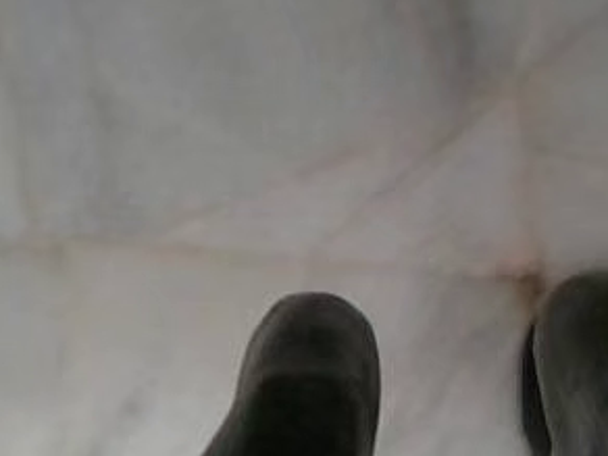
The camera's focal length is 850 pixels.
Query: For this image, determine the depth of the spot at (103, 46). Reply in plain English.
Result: The spot at (103, 46) has a depth from the camera of 26.7 in.
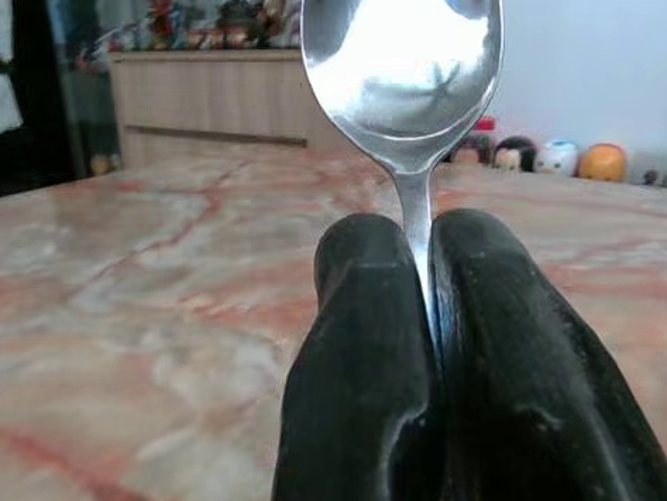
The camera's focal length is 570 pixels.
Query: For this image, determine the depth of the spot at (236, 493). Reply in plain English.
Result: The spot at (236, 493) has a depth from the camera of 9.6 in.
